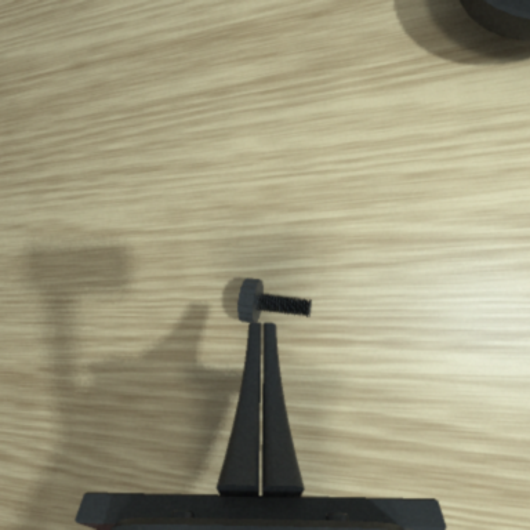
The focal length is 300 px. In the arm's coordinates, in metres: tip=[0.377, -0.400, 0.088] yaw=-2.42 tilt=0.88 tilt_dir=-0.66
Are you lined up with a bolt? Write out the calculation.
Bolt: at (267, 302)
Where the gripper would land, going straight down: (289, 314)
Error right in the image: about -0.012 m
Error up in the image: about 0.008 m
Image right, in the arm's axes = (cos(yaw), sin(yaw)) = (cos(-2.42), sin(-2.42)) = (-0.751, -0.661)
Image up, in the arm's axes = (-sin(yaw), cos(yaw)) = (0.661, -0.751)
Move = error right * image right + error up * image up = -0.012 * (-0.751, -0.661) + 0.008 * (0.661, -0.751) = (0.014, 0.002) m
New position = tip + move = (0.377, -0.400) + (0.014, 0.002) = (0.391, -0.398) m
Length of the move = sqrt(0.014^2 + 0.002^2) = 0.014 m
Lined up (within 0.02 m)? 0.014 < 0.02, so yes
